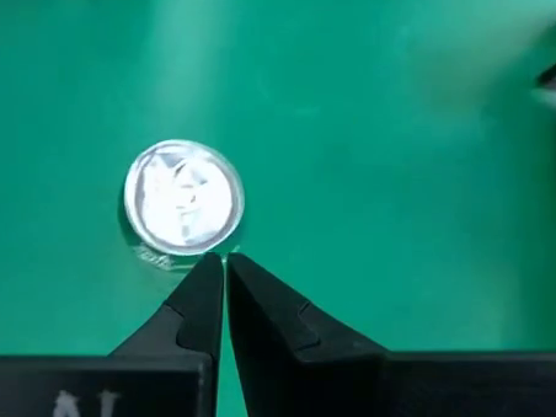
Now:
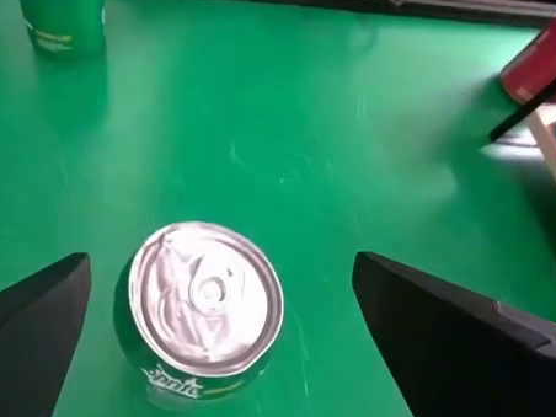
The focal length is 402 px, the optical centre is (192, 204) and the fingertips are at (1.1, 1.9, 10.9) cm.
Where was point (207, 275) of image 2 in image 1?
[183, 182]
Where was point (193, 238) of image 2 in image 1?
[179, 153]
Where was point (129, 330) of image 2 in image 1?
[125, 215]
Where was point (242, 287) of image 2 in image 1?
[211, 193]
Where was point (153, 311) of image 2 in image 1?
[142, 203]
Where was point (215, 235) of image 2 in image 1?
[197, 153]
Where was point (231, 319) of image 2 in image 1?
[199, 215]
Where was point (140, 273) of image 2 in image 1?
[136, 174]
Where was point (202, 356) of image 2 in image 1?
[173, 238]
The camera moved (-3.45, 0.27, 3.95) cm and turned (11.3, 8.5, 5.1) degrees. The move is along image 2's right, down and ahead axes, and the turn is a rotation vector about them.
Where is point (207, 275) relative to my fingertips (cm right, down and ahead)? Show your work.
Same point in image 1: (183, 182)
Lens distortion: small
Corrected for the turn = (183, 182) rotated by (-11.3, -8.5, -5.1) degrees = (124, 266)
Parallax in x = 124 - 207 = -83 px
Pixels from centre = 124 - 192 = -68 px
Depth = (focal length * move right - pixels from centre * move ahead) / parallax = (402 * (-3.45) - (-68) * 3.95) / (-83) = (-1386.9 - (-268.6)) / (-83) = -1118.3 / (-83) = 13.5 cm
Right of the camera = (x - centre x) * depth / focal length = (207 - 192) * 13.5 / 402 = 0.5 cm
Down from the camera = (y - centre y) * depth / focal length = (275 - 204) * 13.5 / 402 = 2.4 cm
Offset = (right, down, depth) - fingertips = (0.5, 2.4, 13.5) - (1.1, 1.9, 10.9) = (-0.6, 0.5, 2.6) cm
Between the fingers? no
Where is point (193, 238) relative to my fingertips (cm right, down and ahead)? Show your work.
Same point in image 1: (179, 153)
Lens distortion: small
Corrected for the turn = (179, 153) rotated by (-11.3, -8.5, -5.1) degrees = (118, 237)
Parallax in x = 118 - 193 = -75 px
Pixels from centre = 118 - 192 = -74 px
Depth = (focal length * move right - pixels from centre * move ahead) / parallax = (402 * (-3.45) - (-74) * 3.95) / (-75) = (-1386.9 - (-292.3)) / (-75) = -1094.6 / (-75) = 14.6 cm
Right of the camera = (x - centre x) * depth / focal length = (193 - 192) * 14.6 / 402 = 0.0 cm
Down from the camera = (y - centre y) * depth / focal length = (238 - 204) * 14.6 / 402 = 1.2 cm
Offset = (right, down, depth) - fingertips = (0.0, 1.2, 14.6) - (1.1, 1.9, 10.9) = (-1.1, -0.7, 3.7) cm
Between the fingers? no
